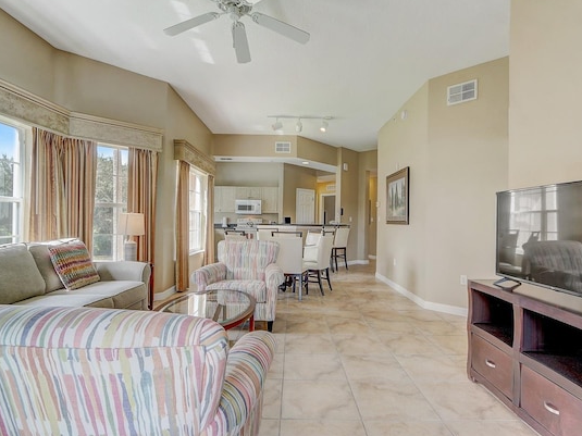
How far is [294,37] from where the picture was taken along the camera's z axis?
2453 mm

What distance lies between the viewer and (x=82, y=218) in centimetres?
355

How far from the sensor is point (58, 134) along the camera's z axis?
333 cm

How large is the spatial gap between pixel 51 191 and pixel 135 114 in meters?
1.38

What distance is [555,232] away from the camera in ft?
5.41

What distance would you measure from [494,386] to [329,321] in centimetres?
172

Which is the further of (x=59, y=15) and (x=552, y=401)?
(x=59, y=15)

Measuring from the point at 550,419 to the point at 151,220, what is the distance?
4.15 meters

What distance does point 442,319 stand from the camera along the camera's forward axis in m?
3.50

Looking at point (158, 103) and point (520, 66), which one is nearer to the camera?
point (520, 66)

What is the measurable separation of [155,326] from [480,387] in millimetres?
2307

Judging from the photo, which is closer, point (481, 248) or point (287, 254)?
point (481, 248)

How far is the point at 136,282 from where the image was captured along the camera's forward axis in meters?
3.05

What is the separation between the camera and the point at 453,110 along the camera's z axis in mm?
3712

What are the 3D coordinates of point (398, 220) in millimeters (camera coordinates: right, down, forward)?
(1703, 35, 4805)

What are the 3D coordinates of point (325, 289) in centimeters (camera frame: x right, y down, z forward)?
(57, 117, 496)

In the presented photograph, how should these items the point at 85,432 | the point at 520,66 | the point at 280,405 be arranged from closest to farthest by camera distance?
the point at 85,432
the point at 280,405
the point at 520,66

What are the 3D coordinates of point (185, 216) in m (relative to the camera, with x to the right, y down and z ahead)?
(-1.67, -0.02, 4.86)

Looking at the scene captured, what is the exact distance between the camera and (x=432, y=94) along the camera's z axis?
3.87 meters

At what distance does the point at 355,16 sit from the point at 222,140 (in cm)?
460

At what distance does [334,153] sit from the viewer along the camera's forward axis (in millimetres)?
7714

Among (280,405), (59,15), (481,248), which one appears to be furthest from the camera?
(481,248)

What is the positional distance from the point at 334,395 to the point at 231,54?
341 centimetres
